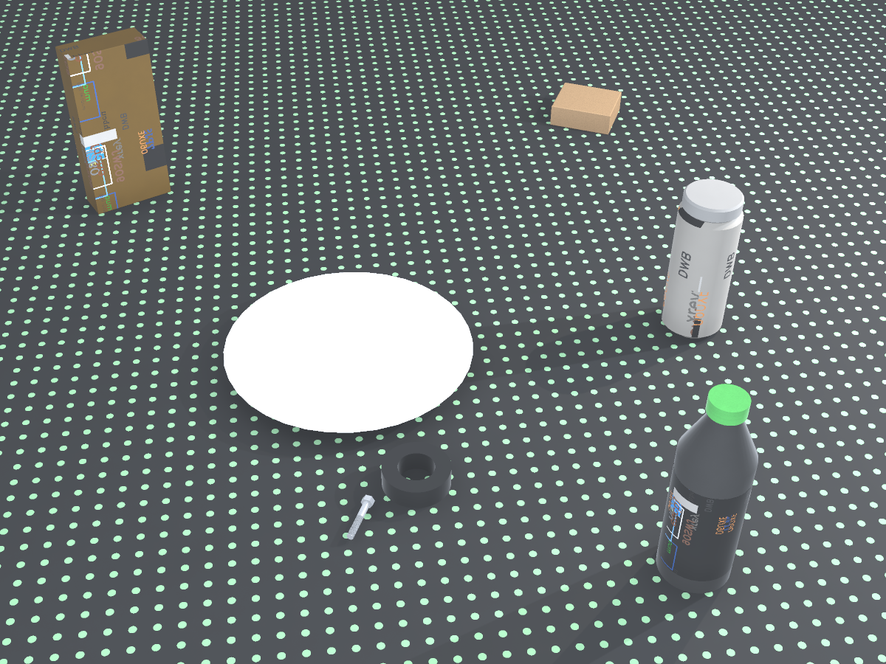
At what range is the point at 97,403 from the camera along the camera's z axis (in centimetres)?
110.4

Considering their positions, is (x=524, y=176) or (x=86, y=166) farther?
(x=524, y=176)

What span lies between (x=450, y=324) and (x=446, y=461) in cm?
19.1

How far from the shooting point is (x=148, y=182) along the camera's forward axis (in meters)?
1.357

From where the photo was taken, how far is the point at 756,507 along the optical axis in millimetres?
1014

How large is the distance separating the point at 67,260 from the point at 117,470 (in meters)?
0.328

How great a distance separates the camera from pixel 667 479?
1.038 m

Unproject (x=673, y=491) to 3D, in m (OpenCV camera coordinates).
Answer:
(0.173, 0.120, 0.902)

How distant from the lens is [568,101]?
4.927 ft

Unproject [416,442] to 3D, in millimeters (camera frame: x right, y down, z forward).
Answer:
(-23, 96, 1043)

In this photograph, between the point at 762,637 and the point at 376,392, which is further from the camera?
the point at 376,392

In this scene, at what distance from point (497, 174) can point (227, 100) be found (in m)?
0.383

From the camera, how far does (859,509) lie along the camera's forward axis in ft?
3.325

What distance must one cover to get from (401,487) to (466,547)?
0.075 metres

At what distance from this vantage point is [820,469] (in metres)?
1.049

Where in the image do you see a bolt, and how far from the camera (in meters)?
(360, 516), 0.993 meters

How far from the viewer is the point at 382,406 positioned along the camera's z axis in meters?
1.094

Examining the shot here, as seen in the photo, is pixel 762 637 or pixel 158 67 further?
pixel 158 67

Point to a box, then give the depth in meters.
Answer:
(114, 118), 1.289 meters
